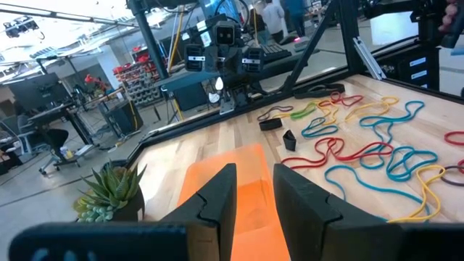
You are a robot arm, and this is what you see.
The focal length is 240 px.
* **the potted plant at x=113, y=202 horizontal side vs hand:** left
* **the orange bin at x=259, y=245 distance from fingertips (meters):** 0.16
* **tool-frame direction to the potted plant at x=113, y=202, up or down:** down
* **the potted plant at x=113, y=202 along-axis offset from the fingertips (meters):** 0.20
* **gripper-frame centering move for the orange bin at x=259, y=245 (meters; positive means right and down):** 0.02, 0.13
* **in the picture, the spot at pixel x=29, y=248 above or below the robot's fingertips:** below
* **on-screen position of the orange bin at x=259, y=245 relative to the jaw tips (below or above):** below
